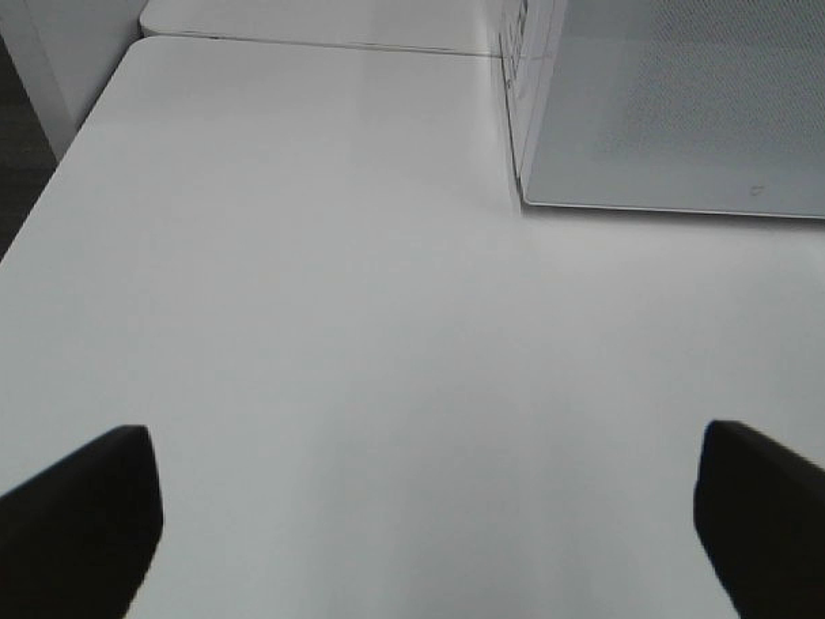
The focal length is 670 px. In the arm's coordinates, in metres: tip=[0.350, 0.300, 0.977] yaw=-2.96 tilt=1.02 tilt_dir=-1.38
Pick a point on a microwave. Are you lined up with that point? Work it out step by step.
Microwave: pixel (651, 105)
Spot straight below the gripper: below the picture
Gap right in the picture ~ 0.143 m
Gap up in the picture ~ 0.310 m
Picture right, in the arm's axes = (cos(yaw), sin(yaw)) = (cos(-2.96), sin(-2.96)) = (-0.984, -0.181)
Picture up, in the arm's axes = (-sin(yaw), cos(yaw)) = (0.181, -0.984)
Move = gap right * picture right + gap up * picture up = 0.143 * (-0.984, -0.181) + 0.310 * (0.181, -0.984) = (-0.085, -0.331) m
Target = tip + move = (0.350, 0.300) + (-0.085, -0.331) = (0.265, -0.031) m
Length of the move = sqrt((-0.085)**2 + (-0.331)**2) = 0.342 m
Lined up (within 0.02 m)? 0.342 >= 0.02, so no
